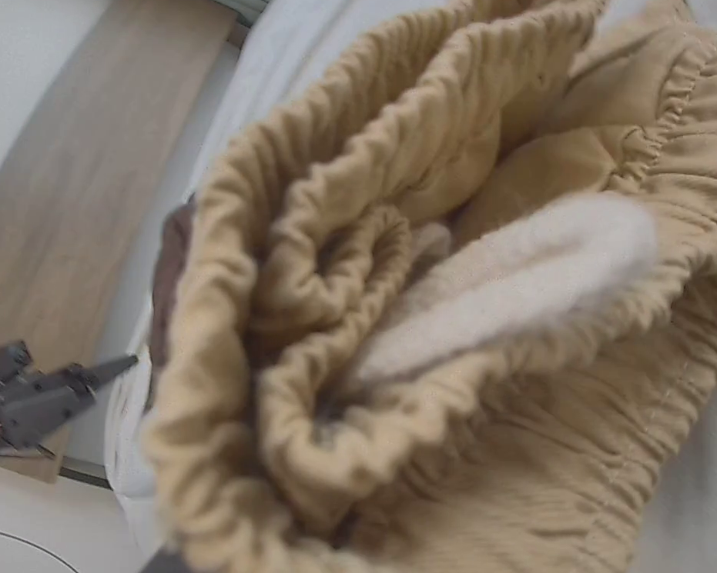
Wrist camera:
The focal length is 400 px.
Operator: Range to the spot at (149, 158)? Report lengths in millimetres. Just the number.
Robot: 949
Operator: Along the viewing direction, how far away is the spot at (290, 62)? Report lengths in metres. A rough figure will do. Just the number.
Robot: 0.62
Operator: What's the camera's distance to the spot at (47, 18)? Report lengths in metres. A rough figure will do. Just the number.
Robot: 0.83
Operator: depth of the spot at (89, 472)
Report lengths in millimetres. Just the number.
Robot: 808
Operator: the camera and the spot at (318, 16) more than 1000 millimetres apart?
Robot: No.
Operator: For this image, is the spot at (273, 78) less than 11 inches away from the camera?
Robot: No.
